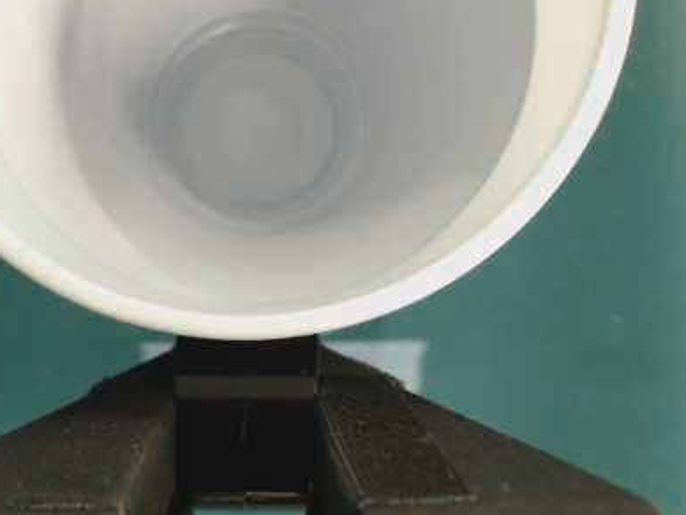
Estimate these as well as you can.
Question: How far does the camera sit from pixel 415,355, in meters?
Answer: approximately 0.210 m

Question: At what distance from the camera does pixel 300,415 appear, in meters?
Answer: approximately 0.127 m

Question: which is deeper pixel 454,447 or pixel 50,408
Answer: pixel 50,408

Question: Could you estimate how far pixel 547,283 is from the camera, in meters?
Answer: approximately 0.212 m

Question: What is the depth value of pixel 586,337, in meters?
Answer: approximately 0.211 m

